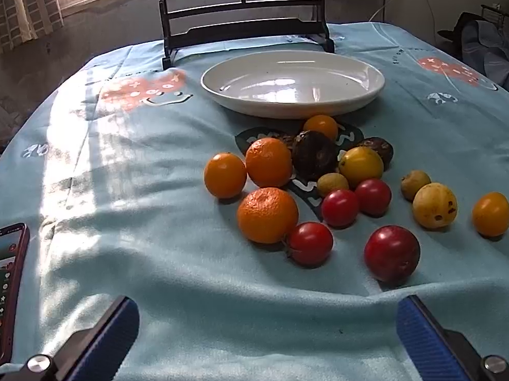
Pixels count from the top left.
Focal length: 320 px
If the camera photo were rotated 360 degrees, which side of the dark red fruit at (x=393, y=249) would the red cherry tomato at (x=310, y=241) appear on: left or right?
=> left
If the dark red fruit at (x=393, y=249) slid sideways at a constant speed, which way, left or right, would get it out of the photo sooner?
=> right
